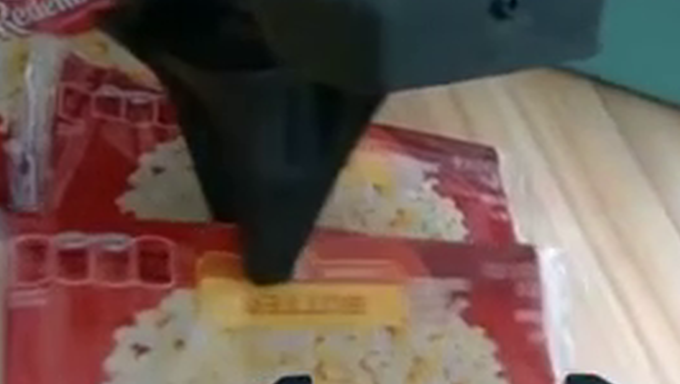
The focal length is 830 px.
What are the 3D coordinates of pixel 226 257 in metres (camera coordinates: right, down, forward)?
(-0.031, 0.018, 0.226)

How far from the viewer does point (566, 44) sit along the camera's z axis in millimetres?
150

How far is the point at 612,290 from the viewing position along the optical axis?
0.324m

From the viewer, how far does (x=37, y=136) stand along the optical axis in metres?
0.253

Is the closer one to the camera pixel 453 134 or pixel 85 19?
pixel 85 19

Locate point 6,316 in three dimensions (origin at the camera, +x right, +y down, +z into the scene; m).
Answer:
(-0.078, 0.029, 0.195)

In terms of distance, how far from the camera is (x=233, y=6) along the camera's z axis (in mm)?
200

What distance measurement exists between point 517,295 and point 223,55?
123 mm

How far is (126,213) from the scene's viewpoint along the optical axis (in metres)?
0.244

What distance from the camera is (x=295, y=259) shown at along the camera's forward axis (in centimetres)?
22.7

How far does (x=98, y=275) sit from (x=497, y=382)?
11.9 cm

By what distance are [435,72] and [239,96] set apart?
77 mm

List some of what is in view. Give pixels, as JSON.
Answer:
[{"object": "yellow band", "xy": [354, 305]}]

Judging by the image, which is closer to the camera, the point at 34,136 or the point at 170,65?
the point at 170,65

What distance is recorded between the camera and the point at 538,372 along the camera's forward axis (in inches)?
9.93

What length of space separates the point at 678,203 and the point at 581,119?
2.34 inches

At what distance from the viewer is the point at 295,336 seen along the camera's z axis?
0.735 ft

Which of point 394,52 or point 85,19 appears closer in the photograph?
point 394,52
